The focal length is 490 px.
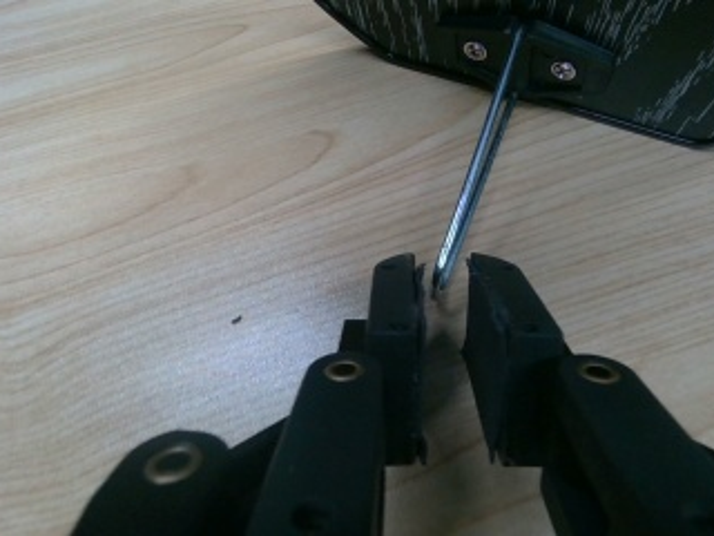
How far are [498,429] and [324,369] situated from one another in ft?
0.098

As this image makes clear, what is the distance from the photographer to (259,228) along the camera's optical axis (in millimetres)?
135

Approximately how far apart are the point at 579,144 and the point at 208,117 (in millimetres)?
114

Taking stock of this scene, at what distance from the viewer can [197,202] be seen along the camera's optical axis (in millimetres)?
143

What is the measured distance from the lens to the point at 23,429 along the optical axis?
4.63 inches

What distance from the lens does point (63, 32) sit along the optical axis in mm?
188

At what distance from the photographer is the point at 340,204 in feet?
0.446

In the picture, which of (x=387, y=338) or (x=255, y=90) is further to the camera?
(x=255, y=90)

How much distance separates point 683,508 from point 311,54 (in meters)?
0.162

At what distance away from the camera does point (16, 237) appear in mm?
145

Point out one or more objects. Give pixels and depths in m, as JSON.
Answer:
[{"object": "screwed black bracket", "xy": [514, 56], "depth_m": 0.124}, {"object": "pale wooden table", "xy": [146, 168], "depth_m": 0.151}, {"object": "thin metal rod", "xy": [476, 177], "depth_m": 0.130}]

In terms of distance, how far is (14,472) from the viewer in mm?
113

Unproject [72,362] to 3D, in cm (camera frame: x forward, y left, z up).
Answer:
(12.4, 6.9, -2.3)

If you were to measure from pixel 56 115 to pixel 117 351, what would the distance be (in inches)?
3.64

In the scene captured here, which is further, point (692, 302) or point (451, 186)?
point (451, 186)

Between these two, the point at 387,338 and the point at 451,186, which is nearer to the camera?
the point at 387,338

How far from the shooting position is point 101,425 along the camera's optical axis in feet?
0.379

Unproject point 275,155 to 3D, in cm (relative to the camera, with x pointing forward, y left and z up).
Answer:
(14.7, 2.4, 3.4)
